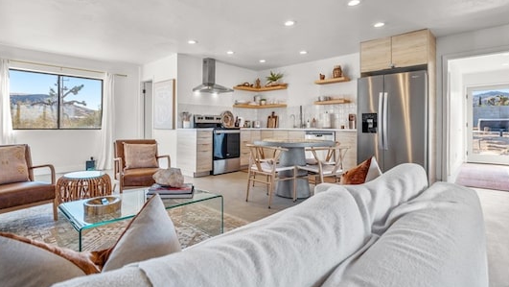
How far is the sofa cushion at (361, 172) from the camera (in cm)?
169.4
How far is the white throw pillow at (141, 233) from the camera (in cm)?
65.3
